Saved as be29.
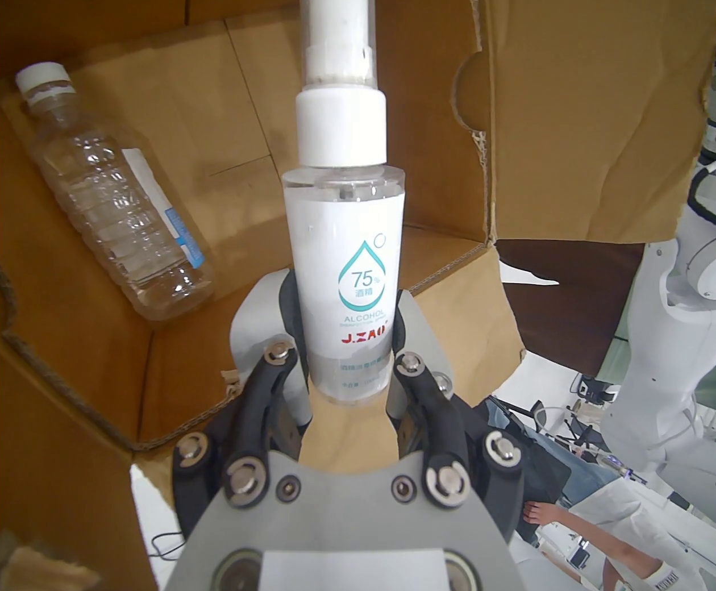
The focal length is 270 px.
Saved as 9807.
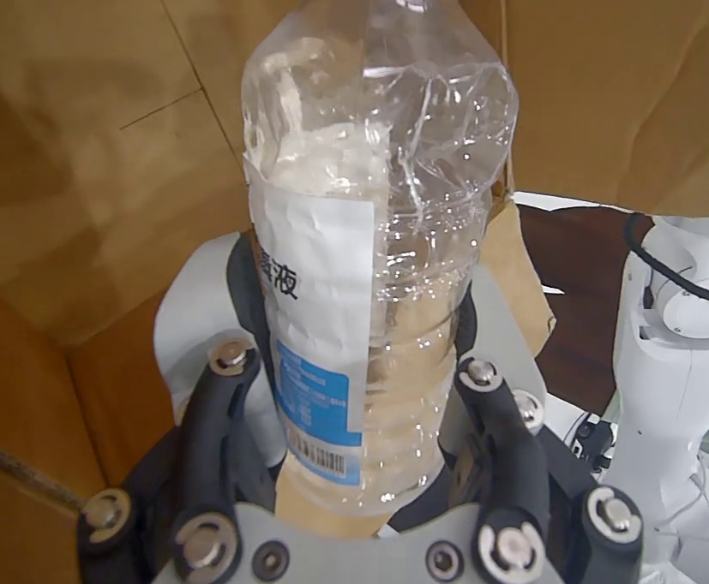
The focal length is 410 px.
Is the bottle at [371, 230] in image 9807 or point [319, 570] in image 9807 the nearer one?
Point [319, 570] in image 9807
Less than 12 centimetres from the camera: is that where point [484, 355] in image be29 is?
No
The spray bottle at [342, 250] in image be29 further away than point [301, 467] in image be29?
Yes
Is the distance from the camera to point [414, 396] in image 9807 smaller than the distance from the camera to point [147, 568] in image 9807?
No
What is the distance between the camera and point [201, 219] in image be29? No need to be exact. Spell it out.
Twenty-five centimetres
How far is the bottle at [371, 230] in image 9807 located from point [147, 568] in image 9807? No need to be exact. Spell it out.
Seven centimetres
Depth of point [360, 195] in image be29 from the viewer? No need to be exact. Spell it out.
Eight centimetres
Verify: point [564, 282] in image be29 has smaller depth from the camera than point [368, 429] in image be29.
No
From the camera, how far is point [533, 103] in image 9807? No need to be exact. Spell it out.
Twenty-four centimetres
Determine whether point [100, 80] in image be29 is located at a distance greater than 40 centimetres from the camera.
No
